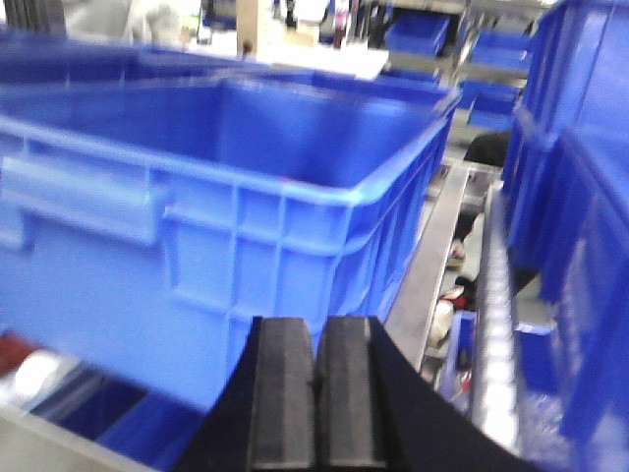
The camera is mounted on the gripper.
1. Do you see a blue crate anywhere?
Yes
